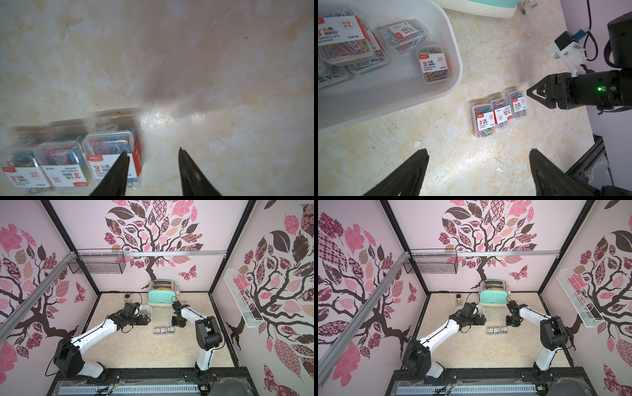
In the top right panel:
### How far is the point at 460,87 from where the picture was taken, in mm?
257

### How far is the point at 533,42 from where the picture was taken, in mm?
392

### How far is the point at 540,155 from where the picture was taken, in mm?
82

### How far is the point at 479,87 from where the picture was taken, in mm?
280

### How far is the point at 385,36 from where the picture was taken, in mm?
180

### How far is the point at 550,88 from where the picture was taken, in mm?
230

